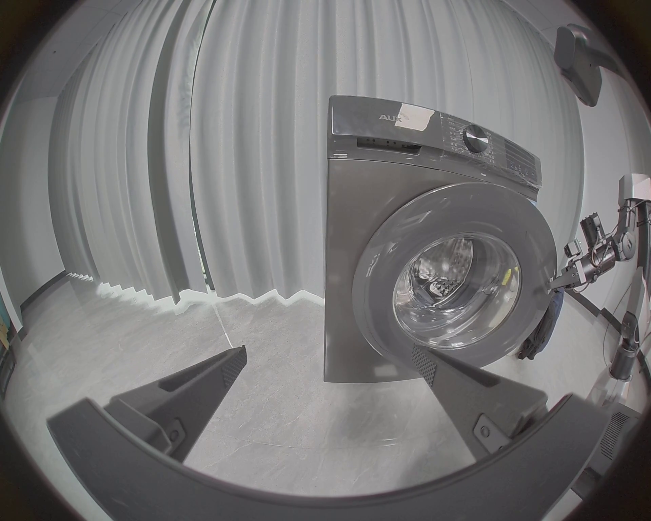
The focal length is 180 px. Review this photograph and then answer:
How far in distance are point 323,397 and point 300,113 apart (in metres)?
1.198

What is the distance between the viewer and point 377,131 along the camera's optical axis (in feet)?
0.838

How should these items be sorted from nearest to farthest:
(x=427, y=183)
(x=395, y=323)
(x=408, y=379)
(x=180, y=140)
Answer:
(x=427, y=183) < (x=395, y=323) < (x=408, y=379) < (x=180, y=140)

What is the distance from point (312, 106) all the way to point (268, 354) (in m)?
1.135

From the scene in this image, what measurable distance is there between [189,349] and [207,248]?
54.2cm

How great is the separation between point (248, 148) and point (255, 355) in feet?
3.192

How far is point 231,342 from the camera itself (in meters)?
0.739

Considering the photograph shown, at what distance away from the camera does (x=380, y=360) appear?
0.501 metres

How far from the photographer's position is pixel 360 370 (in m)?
0.527

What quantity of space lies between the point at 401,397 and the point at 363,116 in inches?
32.53

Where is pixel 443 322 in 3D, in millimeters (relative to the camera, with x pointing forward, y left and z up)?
(429, -337, -176)

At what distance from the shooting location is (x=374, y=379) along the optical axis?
21.68 inches

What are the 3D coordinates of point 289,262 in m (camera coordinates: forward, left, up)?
(0.975, 0.195, -0.009)

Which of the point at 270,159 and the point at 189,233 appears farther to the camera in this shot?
the point at 189,233

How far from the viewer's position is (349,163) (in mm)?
290

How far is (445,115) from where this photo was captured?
0.784 feet

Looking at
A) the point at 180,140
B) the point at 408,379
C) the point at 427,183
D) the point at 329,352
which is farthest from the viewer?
the point at 180,140

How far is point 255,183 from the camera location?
819mm

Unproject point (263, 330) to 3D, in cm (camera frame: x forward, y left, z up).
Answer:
(82.8, 30.8, -35.4)

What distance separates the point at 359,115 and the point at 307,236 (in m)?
0.692

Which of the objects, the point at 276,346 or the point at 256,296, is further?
the point at 256,296

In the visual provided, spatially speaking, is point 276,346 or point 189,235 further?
point 189,235

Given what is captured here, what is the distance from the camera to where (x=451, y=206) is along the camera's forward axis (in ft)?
0.954
